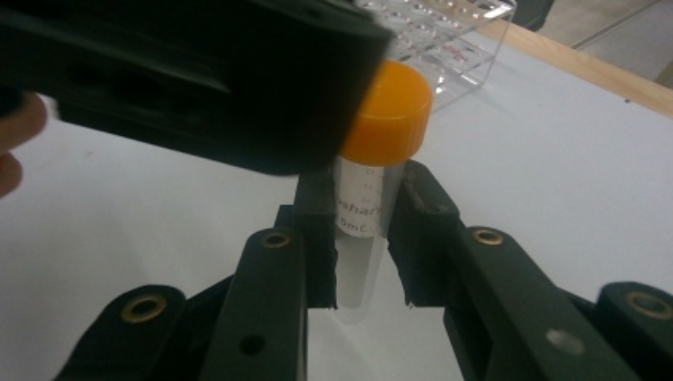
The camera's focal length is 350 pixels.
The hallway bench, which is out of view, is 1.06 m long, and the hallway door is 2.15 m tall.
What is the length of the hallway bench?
The hallway bench is 1.06 m long.
Does the camera see the spot at [551, 216] at a greater distance than the cap near [389, 111]? True or false?
true
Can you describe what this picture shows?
A black gripper holds a clear plastic tube with an orange cap above a white table, with a see-through plastic rack behind it and part of someone's fingers at the left edge.
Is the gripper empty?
No, it isn't.
How far is the spot at [643, 148] from the cap near [389, 111]?
31.0 cm
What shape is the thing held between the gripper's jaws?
A narrow cylinder
I'd like the distance from the camera to the spot at [440, 323].
17.7 cm
